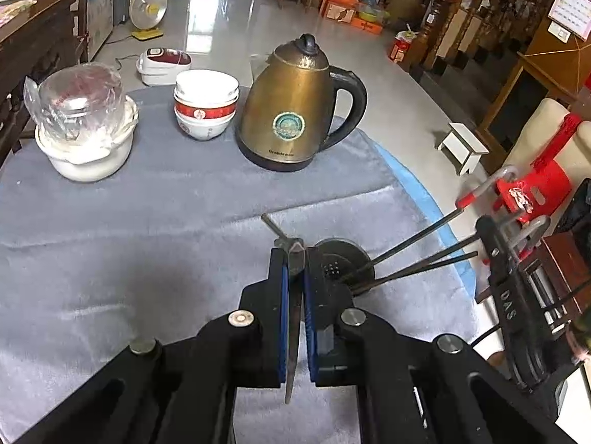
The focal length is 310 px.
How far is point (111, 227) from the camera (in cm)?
40.2
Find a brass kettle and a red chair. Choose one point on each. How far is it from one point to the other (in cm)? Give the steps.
Brass kettle: pixel (295, 109), depth ≈ 49.5 cm
Red chair: pixel (530, 183), depth ≈ 138.4 cm
Gap in the image plane ≈ 135.7 cm
Depth gap = 138.4 − 49.5 = 88.9 cm
Straight-line distance = √(gap in the image plane² + depth gap²) = √(135.7² + 88.9²) = 162.2 cm
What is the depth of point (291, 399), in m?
0.301
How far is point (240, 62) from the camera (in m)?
2.251
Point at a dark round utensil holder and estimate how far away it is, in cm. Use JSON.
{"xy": [344, 260], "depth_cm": 37.9}
